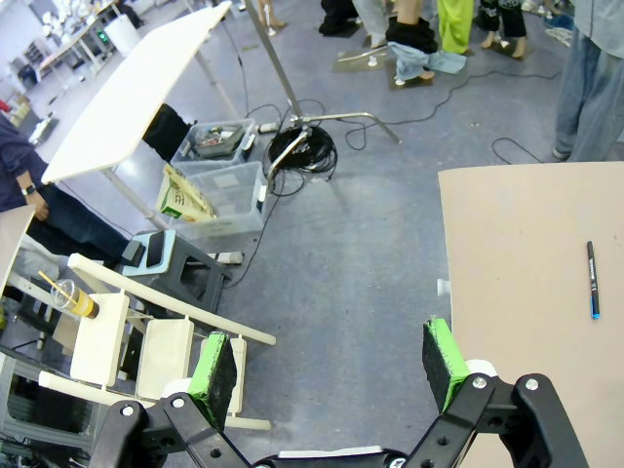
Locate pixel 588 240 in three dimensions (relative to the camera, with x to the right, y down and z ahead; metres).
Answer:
(0.463, 0.003, 0.462)

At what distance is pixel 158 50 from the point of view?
1.525m

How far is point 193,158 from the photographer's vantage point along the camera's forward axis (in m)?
2.205

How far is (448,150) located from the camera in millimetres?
1730

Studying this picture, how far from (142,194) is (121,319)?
1.588 meters

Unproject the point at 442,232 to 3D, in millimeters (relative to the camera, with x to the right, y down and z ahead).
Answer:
(589, -27, 1522)

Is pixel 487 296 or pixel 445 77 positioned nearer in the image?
pixel 487 296

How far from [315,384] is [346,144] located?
130.2cm

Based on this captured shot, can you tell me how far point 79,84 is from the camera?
439.6 cm

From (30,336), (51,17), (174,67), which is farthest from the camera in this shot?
(51,17)

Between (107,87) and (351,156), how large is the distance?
4.554 ft

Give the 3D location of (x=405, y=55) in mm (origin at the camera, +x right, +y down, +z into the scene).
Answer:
(551, -1080, 1840)

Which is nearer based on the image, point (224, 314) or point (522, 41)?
point (224, 314)

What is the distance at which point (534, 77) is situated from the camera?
5.979ft

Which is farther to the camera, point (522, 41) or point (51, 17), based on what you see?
point (51, 17)

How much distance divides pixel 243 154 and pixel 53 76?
550.0 cm

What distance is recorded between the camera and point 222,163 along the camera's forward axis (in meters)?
1.995

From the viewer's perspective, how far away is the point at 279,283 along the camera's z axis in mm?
1658

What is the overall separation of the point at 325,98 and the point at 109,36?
399.4cm

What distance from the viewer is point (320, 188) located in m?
1.870

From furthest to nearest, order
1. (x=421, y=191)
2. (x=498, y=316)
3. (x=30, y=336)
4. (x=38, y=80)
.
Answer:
(x=38, y=80)
(x=30, y=336)
(x=421, y=191)
(x=498, y=316)

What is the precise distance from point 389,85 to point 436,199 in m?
0.971

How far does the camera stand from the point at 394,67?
221.8 centimetres
